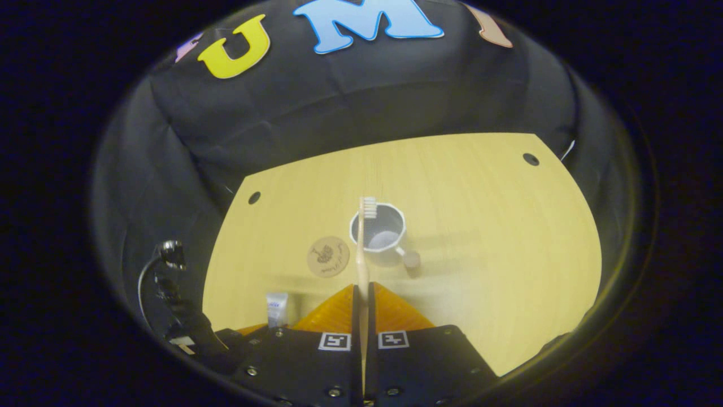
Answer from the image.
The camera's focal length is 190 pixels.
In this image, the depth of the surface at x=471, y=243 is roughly 28.1 centimetres.
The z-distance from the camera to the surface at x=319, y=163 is 55.3 centimetres.
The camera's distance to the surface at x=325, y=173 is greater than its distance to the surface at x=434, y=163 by 8.6 centimetres.
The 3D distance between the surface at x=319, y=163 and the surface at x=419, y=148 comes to 31.1 centimetres.
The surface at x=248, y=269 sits 37.4 centimetres from the camera.
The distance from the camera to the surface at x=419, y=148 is 47.6 centimetres.
